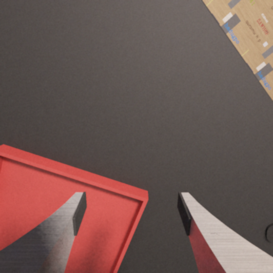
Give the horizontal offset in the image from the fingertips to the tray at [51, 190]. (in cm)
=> 9.7 centimeters to the left
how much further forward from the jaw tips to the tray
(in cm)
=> 12.2 centimeters
